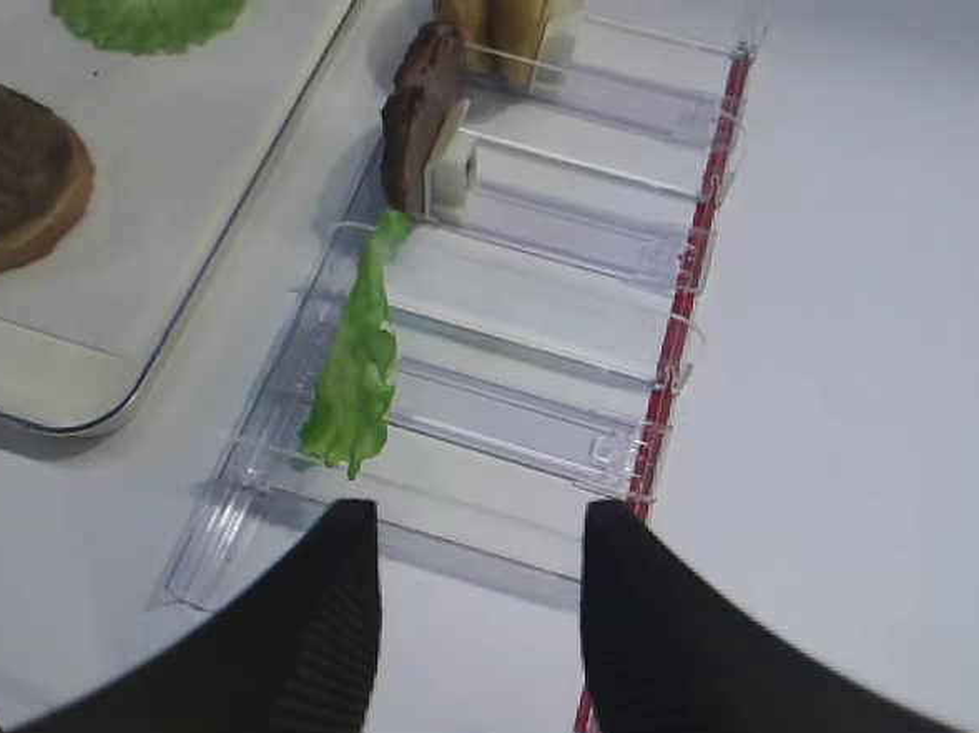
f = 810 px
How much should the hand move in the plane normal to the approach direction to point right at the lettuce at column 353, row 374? Left 4.8 cm, down 4.3 cm
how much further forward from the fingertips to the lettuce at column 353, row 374 Approx. 17.7 cm
